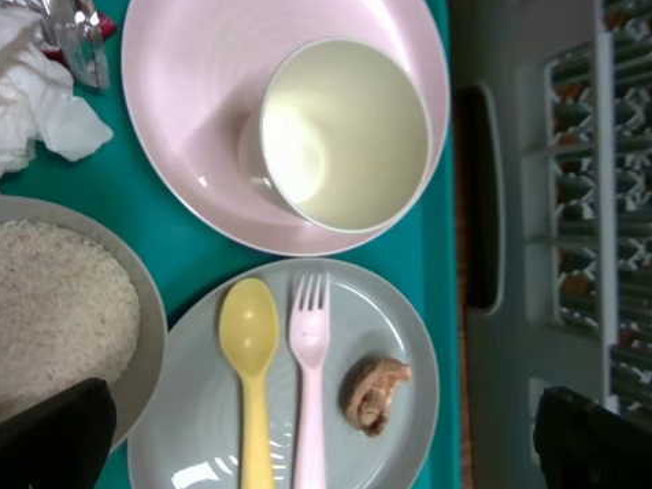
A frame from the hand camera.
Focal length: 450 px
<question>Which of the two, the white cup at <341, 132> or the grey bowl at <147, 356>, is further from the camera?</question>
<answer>Of the white cup at <341, 132> and the grey bowl at <147, 356>, the more distant from the viewpoint is the white cup.</answer>
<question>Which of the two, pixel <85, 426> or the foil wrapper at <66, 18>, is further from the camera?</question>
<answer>Of pixel <85, 426> and the foil wrapper at <66, 18>, the more distant from the viewpoint is the foil wrapper at <66, 18>.</answer>
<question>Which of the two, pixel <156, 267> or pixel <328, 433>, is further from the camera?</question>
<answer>Of pixel <156, 267> and pixel <328, 433>, the more distant from the viewpoint is pixel <328, 433>.</answer>
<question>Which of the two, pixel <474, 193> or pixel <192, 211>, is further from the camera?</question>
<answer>Of pixel <474, 193> and pixel <192, 211>, the more distant from the viewpoint is pixel <474, 193>.</answer>
